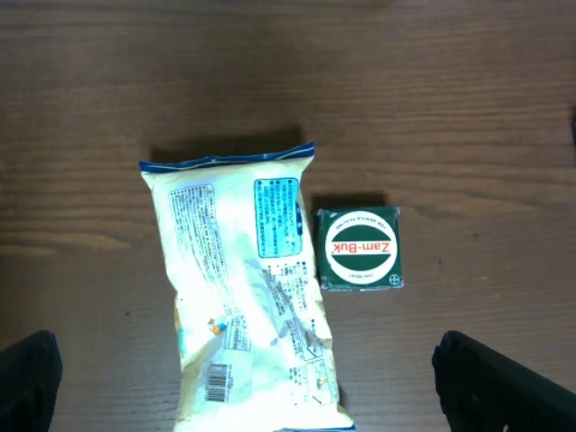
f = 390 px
I need to move sideways to line up with the green Zam-Buk box at (359,245), and the move is 88 mm to the right.
Along where the gripper points, the separation between its tips and the green Zam-Buk box at (359,245) is 187 mm.
